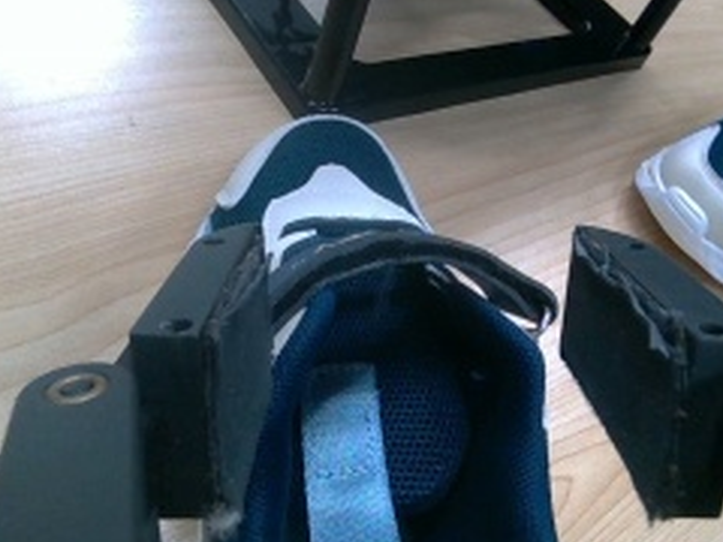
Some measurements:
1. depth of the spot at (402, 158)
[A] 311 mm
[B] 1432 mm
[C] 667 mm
[A]
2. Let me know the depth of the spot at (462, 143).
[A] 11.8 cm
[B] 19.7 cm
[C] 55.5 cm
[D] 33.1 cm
[D]
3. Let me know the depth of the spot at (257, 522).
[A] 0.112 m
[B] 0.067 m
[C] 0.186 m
[A]
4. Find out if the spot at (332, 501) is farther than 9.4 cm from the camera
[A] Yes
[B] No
[A]
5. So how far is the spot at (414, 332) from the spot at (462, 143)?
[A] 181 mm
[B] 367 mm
[A]
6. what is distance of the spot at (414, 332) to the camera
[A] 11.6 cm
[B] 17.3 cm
[B]
